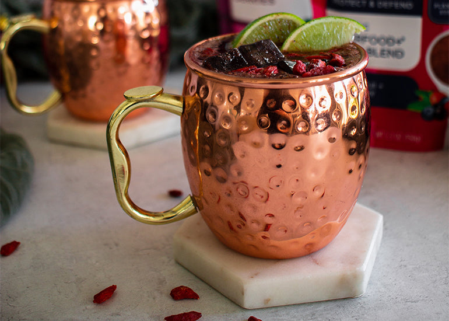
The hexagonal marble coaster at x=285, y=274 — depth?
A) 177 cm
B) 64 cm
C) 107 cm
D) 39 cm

D) 39 cm

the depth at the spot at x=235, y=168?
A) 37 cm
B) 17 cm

A) 37 cm

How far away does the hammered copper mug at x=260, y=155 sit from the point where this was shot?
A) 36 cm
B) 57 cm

A) 36 cm

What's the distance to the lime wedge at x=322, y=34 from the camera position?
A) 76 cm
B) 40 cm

B) 40 cm

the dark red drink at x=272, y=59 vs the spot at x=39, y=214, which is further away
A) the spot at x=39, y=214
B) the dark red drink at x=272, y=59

A) the spot at x=39, y=214

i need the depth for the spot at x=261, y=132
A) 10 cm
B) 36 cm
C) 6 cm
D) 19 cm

B) 36 cm

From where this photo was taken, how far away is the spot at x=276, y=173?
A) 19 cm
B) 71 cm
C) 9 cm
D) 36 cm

D) 36 cm

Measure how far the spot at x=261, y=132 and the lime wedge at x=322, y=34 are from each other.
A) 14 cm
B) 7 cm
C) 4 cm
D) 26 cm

B) 7 cm

